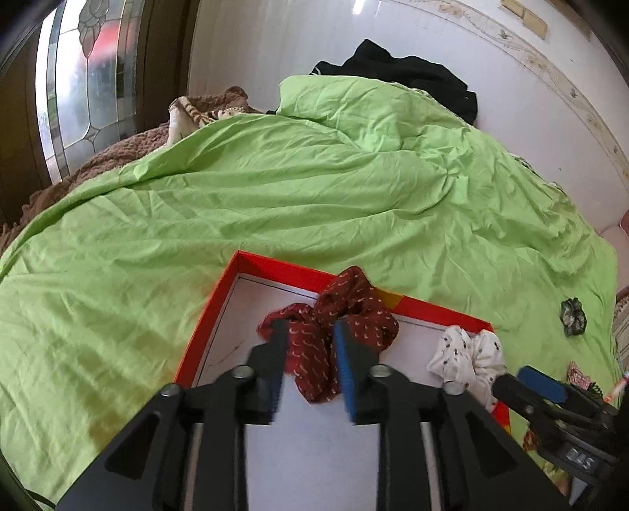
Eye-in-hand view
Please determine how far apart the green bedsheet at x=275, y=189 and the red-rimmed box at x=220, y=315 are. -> about 18.1 cm
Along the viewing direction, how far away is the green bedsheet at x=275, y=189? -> about 28.7 cm
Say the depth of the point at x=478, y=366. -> about 15.8 cm
